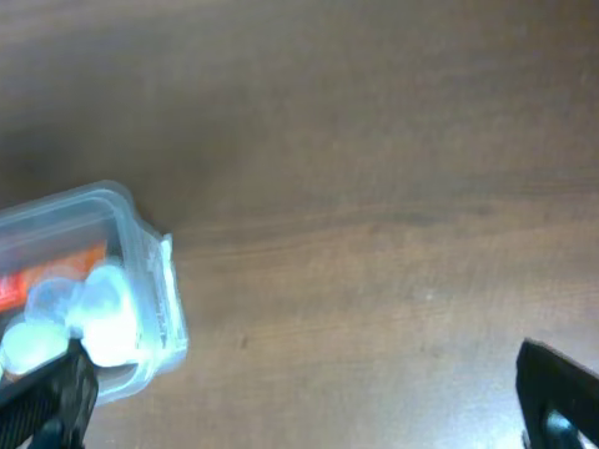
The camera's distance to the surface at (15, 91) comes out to 41.5 centimetres.
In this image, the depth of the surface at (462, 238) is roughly 33.7 centimetres.
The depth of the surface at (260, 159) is 37.2 centimetres.
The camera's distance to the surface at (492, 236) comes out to 33.6 centimetres.
